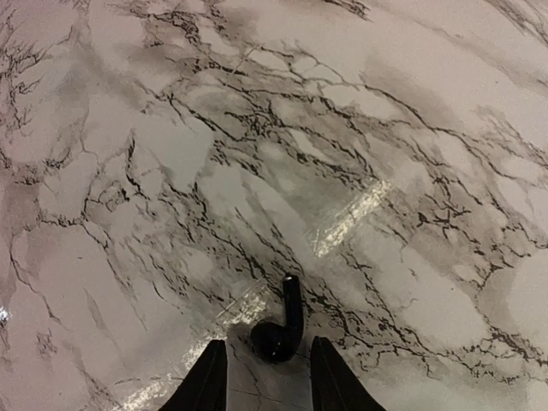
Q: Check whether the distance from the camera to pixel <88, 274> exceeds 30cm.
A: no
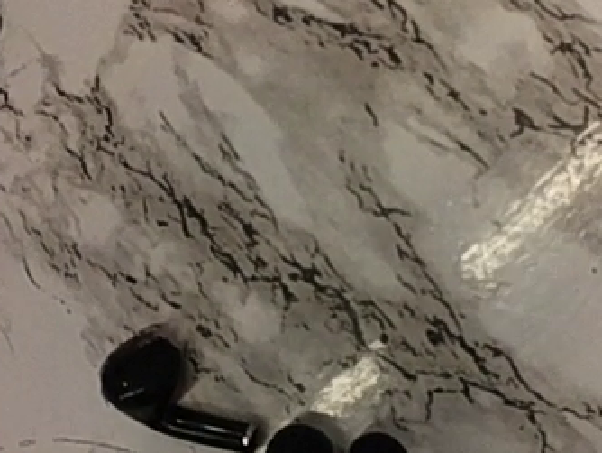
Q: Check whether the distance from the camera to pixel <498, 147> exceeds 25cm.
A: no
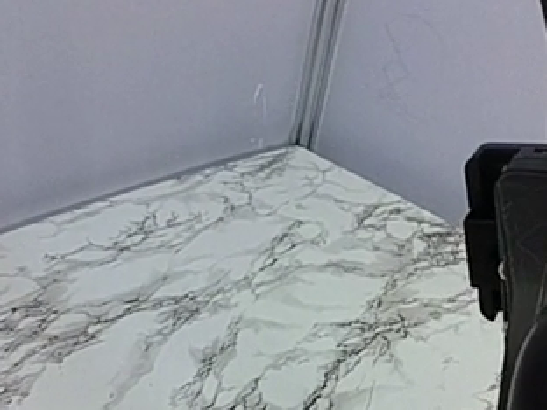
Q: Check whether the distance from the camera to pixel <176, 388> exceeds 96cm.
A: no
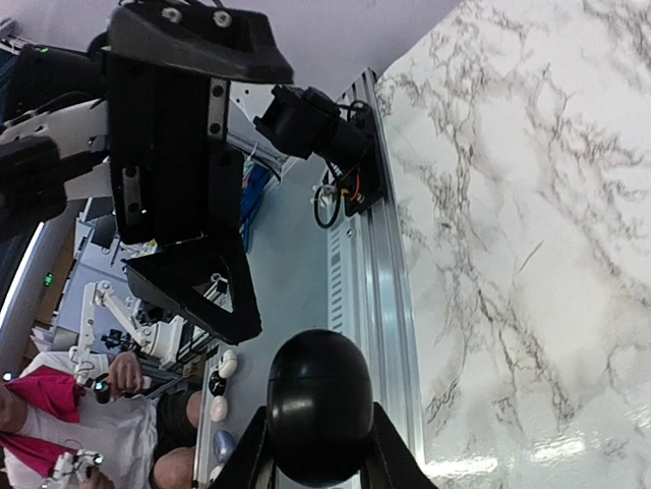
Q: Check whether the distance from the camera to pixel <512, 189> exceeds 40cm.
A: no
